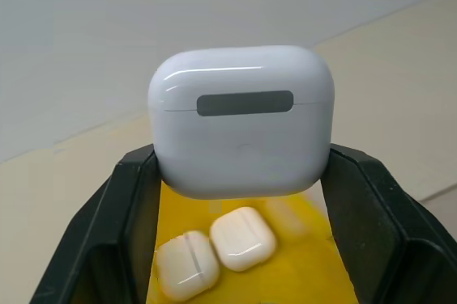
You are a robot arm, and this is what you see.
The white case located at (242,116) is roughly 1.9 in across.
